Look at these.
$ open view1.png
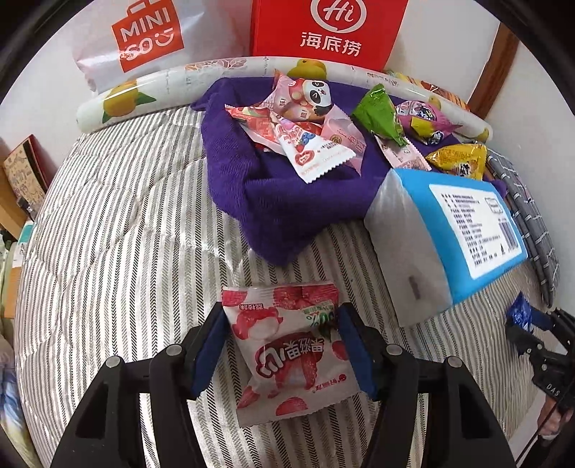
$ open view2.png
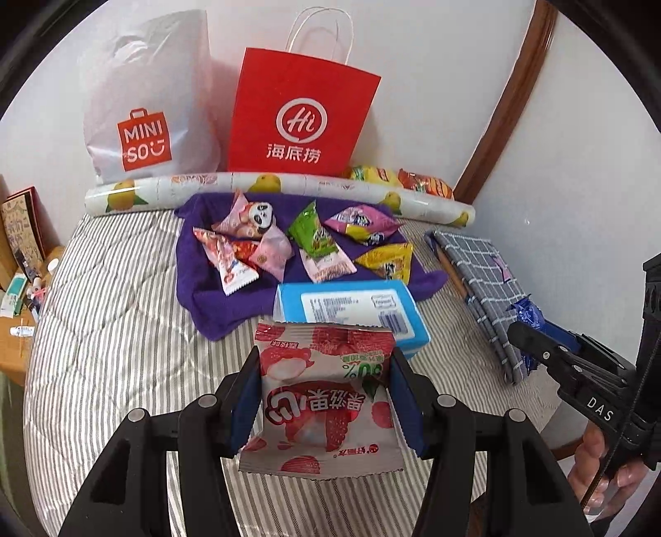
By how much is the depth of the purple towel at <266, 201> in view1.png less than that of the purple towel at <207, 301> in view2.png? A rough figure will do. 119mm.
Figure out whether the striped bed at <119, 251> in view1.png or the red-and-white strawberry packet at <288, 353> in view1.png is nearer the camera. The red-and-white strawberry packet.
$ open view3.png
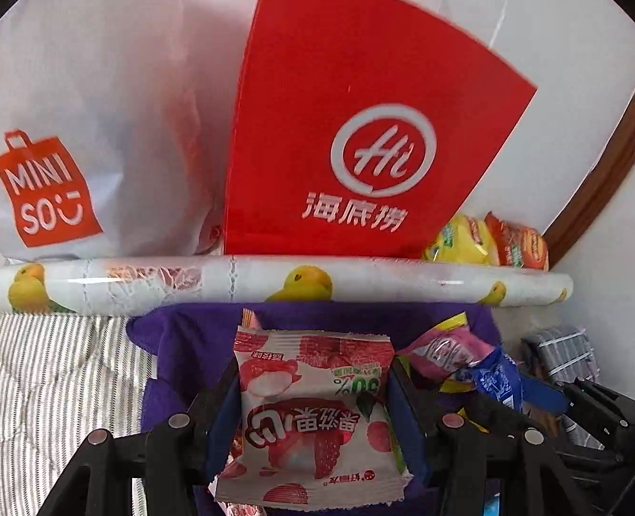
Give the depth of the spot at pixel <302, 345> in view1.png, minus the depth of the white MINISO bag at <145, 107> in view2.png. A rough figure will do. -124mm.
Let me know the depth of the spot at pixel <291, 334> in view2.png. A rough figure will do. 113mm.
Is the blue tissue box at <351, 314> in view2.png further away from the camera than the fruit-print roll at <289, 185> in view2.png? No.
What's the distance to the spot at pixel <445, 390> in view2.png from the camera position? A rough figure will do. 289mm.
